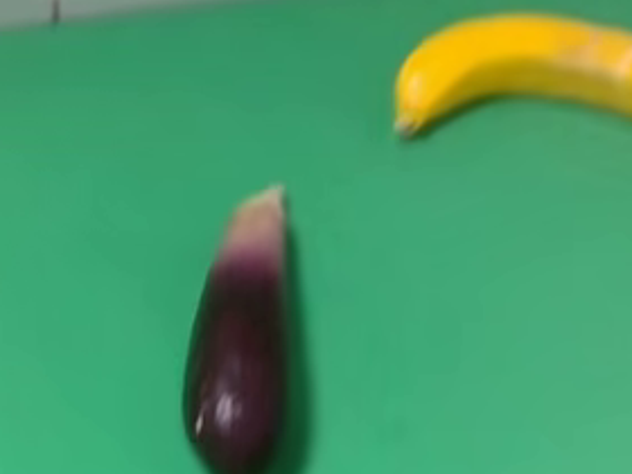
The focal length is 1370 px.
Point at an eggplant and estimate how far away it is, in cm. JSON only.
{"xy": [240, 341], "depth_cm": 55.0}
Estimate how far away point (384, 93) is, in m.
0.697
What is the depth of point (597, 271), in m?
0.633
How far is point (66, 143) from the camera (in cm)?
66.7
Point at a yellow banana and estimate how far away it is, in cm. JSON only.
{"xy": [585, 73], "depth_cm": 67.9}
